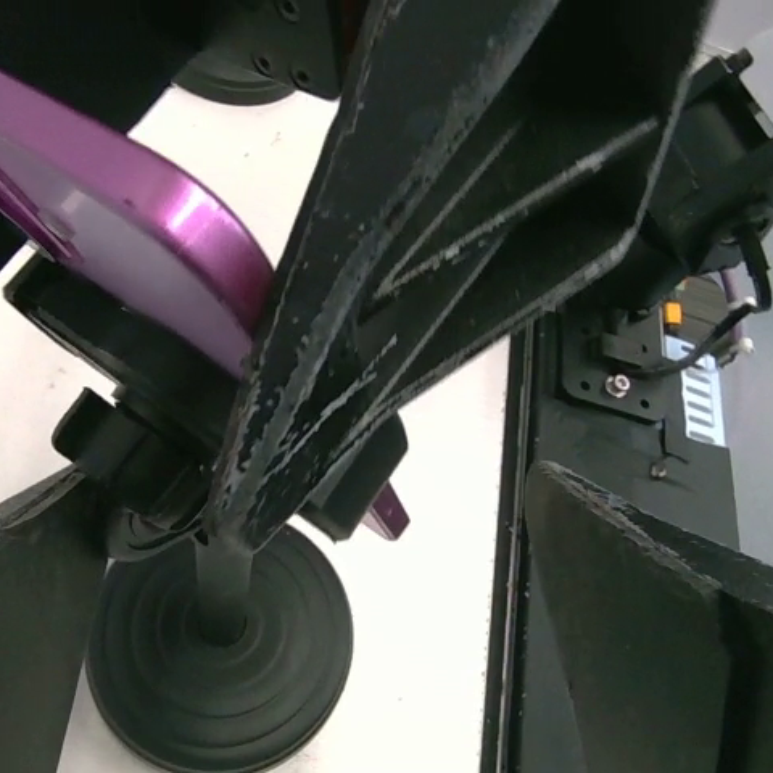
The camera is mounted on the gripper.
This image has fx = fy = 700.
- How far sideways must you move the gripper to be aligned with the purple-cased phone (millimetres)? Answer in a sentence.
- The left/right gap between the gripper fingers and the purple-cased phone measures 23 mm to the left.
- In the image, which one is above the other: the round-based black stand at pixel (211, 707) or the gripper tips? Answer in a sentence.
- The gripper tips appear above the round-based black stand at pixel (211, 707) in the image.
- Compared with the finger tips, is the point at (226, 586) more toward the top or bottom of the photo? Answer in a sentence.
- The point at (226, 586) is nearer the bottom of the photo than the finger tips.
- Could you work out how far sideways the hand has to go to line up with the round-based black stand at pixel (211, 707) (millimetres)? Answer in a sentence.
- The lateral shift required before the jaws line up with the round-based black stand at pixel (211, 707) is 47 mm to the left.
